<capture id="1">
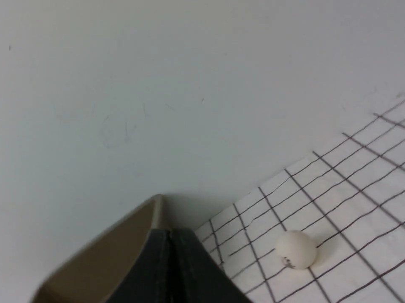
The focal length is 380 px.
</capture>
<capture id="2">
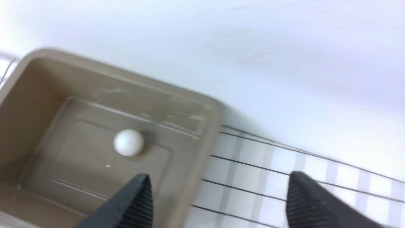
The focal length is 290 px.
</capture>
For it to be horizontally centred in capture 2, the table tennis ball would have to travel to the right.
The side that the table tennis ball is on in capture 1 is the right.
